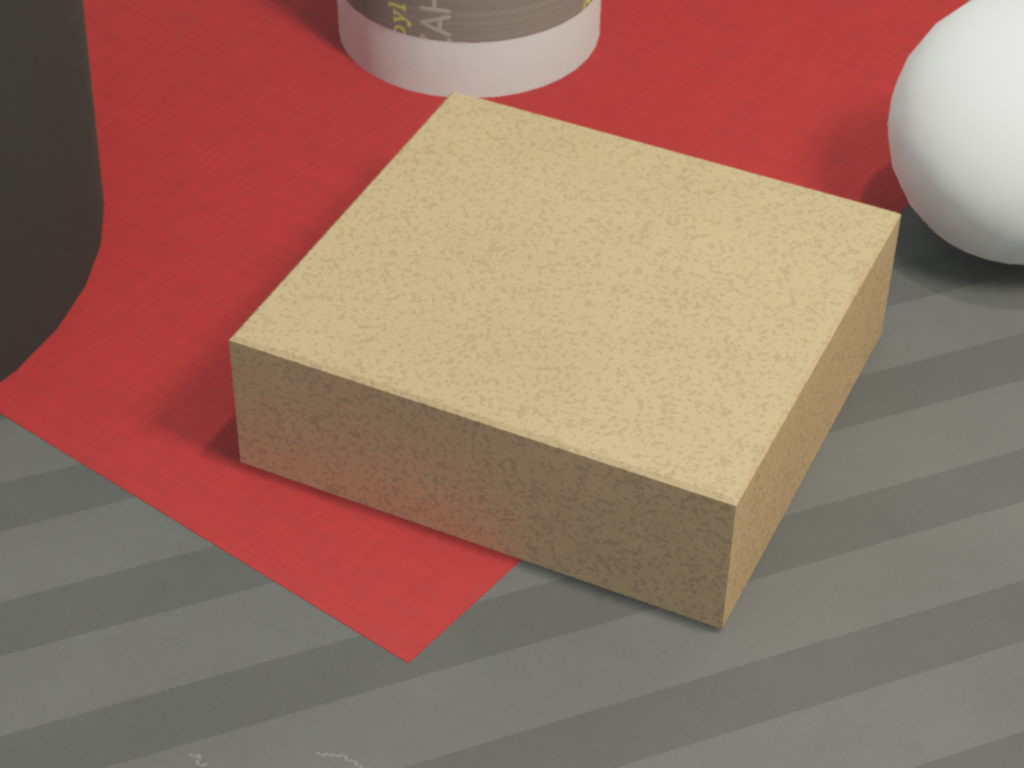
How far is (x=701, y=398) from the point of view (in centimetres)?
37.3

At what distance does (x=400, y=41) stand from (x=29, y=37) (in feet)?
0.39

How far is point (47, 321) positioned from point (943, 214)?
18.2 centimetres

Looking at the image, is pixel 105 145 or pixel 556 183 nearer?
pixel 556 183

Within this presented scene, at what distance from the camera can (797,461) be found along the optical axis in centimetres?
39.2

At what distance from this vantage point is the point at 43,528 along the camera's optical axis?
1.284ft

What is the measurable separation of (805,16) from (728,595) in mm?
207

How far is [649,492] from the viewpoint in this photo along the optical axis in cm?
36.1

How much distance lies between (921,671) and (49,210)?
0.19 meters

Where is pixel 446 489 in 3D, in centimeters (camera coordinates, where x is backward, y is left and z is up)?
(-38.3, 1.2, -1.9)

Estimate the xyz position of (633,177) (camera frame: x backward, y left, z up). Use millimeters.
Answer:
(-422, -24, 41)

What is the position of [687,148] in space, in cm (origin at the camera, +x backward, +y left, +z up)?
(-48.5, -4.0, 5.3)

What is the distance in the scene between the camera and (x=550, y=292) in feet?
1.29

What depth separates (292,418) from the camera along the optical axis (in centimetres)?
39.0

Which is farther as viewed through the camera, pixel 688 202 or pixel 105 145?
pixel 105 145

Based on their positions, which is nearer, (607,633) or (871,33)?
(607,633)

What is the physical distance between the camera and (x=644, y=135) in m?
0.49

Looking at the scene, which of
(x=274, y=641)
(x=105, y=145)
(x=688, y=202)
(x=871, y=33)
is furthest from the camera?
(x=871, y=33)

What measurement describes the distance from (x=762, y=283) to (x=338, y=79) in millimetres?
148

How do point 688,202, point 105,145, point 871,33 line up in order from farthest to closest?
point 871,33 > point 105,145 > point 688,202

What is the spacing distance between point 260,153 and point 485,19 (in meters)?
0.06

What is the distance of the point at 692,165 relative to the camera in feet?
1.40

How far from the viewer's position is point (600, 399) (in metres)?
0.37
